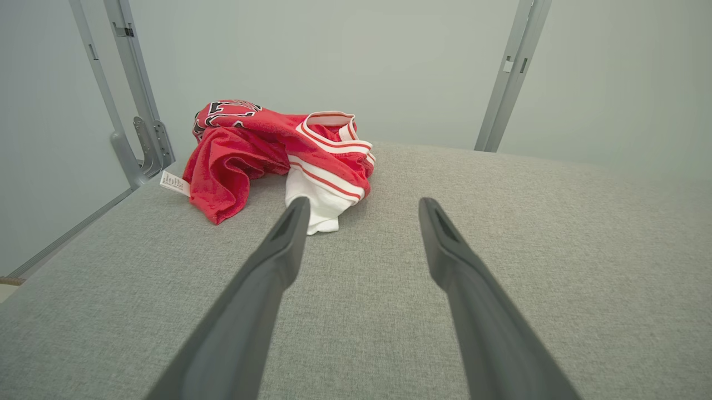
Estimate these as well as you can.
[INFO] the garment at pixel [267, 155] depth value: 30.5 centimeters.
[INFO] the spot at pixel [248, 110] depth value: 30.8 centimeters.
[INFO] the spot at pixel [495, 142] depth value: 77.5 centimeters.
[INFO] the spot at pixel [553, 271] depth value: 23.5 centimeters.
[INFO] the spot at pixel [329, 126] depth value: 37.7 centimeters.
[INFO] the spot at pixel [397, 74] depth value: 67.7 centimeters.
